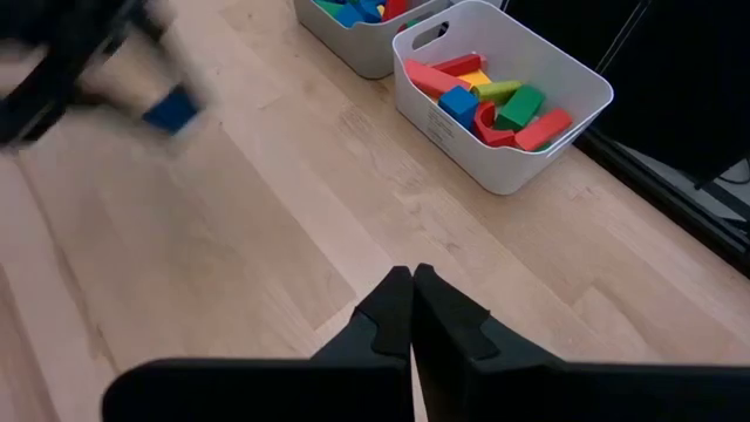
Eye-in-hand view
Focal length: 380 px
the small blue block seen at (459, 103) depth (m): 0.371
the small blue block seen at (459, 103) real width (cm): 3.5
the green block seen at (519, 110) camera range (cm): 41.0
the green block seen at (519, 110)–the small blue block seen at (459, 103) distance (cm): 8.3
